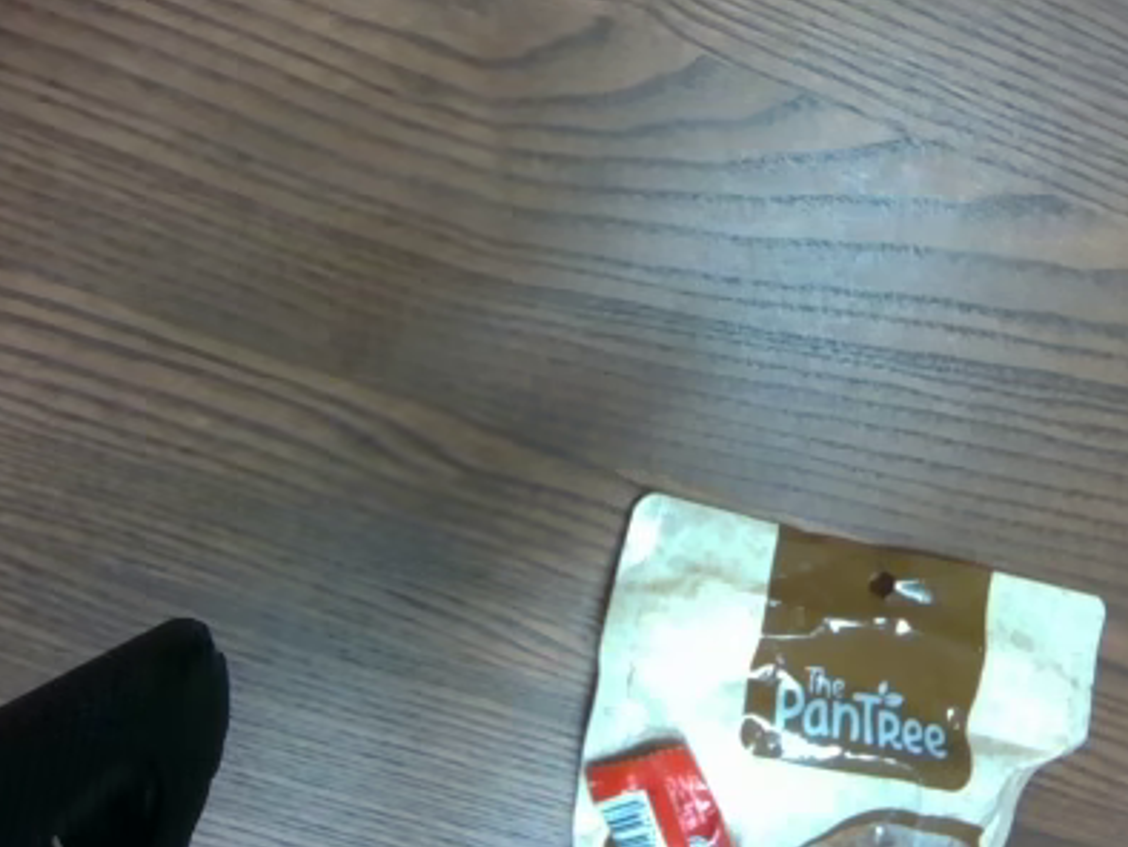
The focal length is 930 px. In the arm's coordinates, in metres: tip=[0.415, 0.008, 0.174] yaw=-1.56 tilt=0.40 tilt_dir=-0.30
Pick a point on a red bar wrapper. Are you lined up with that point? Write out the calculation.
Red bar wrapper: at (654, 799)
Spot straight below the gripper: (616, 414)
Offset right in the image: about 0.012 m
Offset up in the image: about -0.120 m
Image right, in the arm's axes = (cos(yaw), sin(yaw)) = (cos(-1.56), sin(-1.56)) = (0.011, -1.000)
Image up, in the arm's axes = (-sin(yaw), cos(yaw)) = (1.000, 0.011)
Move = offset right * image right + offset up * image up = 0.012 * (0.011, -1.000) + (-0.120) * (1.000, 0.011) = (-0.120, -0.013) m
Goal = tip + move = (0.415, 0.008) + (-0.120, -0.013) = (0.295, -0.005) m
Distance to move = sqrt((-0.120)^2 + (-0.013)^2) = 0.121 m
Lined up (within 0.02 m)? 0.121 >= 0.02, so no
